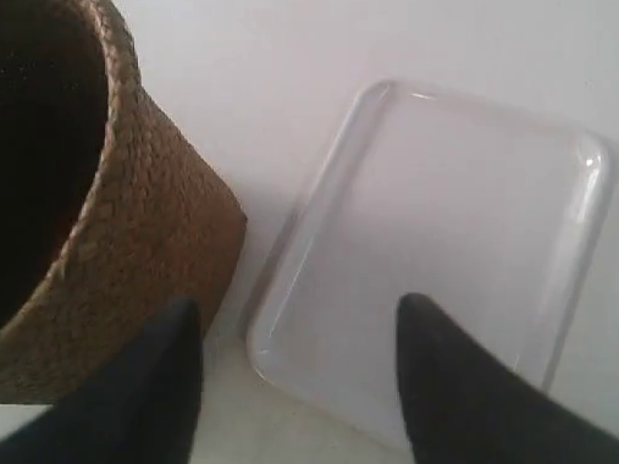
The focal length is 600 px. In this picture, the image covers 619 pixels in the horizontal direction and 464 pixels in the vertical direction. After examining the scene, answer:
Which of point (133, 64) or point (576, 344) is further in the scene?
point (576, 344)

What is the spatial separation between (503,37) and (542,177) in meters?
0.127

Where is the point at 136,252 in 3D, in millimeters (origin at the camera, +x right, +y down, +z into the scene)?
(-82, 9, 283)

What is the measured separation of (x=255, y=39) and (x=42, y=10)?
0.800ft

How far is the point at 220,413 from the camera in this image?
17.27 inches

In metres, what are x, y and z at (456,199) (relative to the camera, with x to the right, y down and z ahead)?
(0.110, -0.025, 0.456)

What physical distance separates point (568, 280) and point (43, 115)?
38.3cm

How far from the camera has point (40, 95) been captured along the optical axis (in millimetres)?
400

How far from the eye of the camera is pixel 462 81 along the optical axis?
48.6cm

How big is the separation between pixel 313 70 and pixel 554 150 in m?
0.205

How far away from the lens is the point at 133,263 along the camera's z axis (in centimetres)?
28.4

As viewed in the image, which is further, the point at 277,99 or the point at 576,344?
the point at 277,99

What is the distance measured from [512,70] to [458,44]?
0.160ft

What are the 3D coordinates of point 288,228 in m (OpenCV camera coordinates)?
(-0.016, -0.002, 0.473)

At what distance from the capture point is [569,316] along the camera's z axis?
0.417m

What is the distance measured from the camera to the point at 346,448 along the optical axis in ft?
1.366

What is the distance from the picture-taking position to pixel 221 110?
20.41 inches

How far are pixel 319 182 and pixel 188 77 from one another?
16.5cm

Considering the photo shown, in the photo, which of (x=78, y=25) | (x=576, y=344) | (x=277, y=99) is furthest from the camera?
(x=277, y=99)

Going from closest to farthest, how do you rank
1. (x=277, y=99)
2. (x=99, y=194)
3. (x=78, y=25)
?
(x=99, y=194), (x=78, y=25), (x=277, y=99)

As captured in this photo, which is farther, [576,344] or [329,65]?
[329,65]

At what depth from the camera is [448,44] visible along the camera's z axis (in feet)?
1.636

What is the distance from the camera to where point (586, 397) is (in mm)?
401
